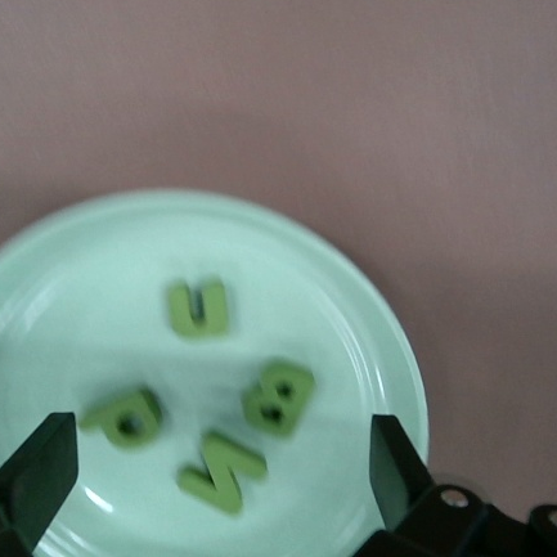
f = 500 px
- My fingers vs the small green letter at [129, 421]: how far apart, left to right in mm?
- Close to 44 millimetres to the left.
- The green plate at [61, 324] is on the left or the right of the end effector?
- Left, no doubt.
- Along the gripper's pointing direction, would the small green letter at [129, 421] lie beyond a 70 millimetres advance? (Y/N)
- N
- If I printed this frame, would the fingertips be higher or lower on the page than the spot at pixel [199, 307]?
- In the frame, the fingertips appear lower than the spot at pixel [199, 307].
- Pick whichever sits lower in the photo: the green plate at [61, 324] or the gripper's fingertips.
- The gripper's fingertips are lower in the photo.
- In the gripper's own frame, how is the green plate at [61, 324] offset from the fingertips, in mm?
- Move 71 millimetres to the left, 28 millimetres up and 46 millimetres forward.
